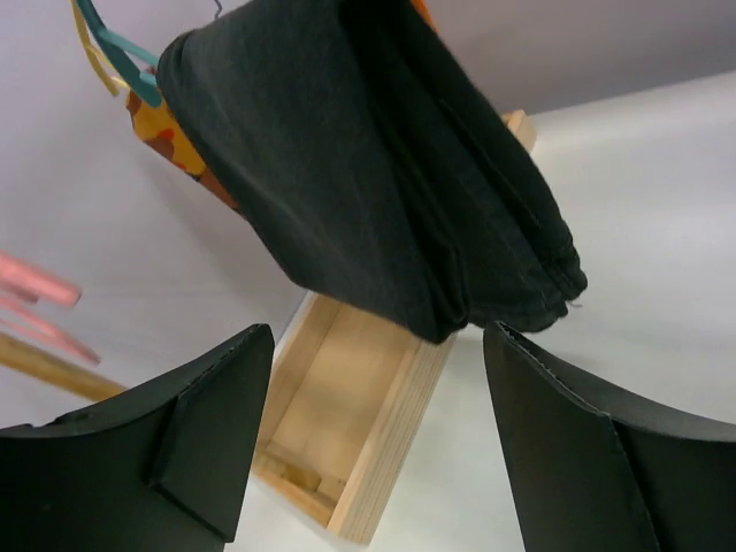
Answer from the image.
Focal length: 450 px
Relative to the camera, point (671, 146) sits at a depth of 49.8cm.
The z-distance from the camera to point (255, 533) is 54.8cm.
Measured point to point, point (246, 414) and point (599, 346) are 38.7cm apart.
The scene depth at point (246, 414) is 12.2cm.
The photo places point (645, 461) at a depth of 5.8cm.
Point (411, 183) appears at a camera distance of 23.0cm.
Point (599, 346) lies at roughly 41.9cm from the camera.
The 3D distance between point (671, 146) and point (173, 159) comes to 58.0cm.
